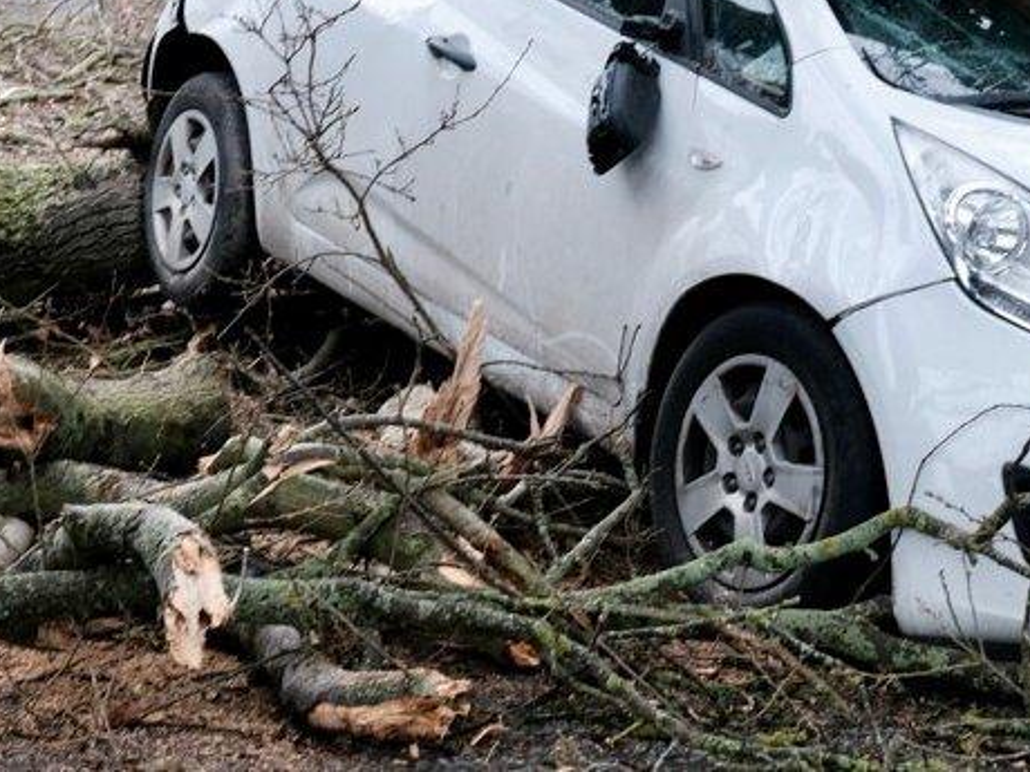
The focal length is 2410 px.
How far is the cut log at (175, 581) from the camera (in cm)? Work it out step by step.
Endpoints: (64, 505), (222, 626)
Physical size: about 35.1 cm
Size in pixels = sqrt((222 - 64)^2 + (626 - 505)^2) = 199 px
Distance from the camera = focal length * physical size / size in pixels = 2410 * 35.1 / 199 = 425.1 cm
